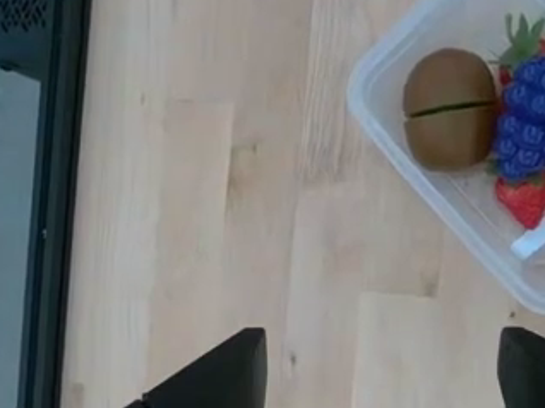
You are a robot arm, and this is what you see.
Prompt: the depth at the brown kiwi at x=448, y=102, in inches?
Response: In this image, the depth of the brown kiwi at x=448, y=102 is roughly 11.5 in.

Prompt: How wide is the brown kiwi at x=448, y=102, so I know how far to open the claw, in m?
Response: From the image, the width of the brown kiwi at x=448, y=102 is estimated at 0.048 m.

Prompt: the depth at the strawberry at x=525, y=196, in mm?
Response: From the lens, the strawberry at x=525, y=196 is about 298 mm away.

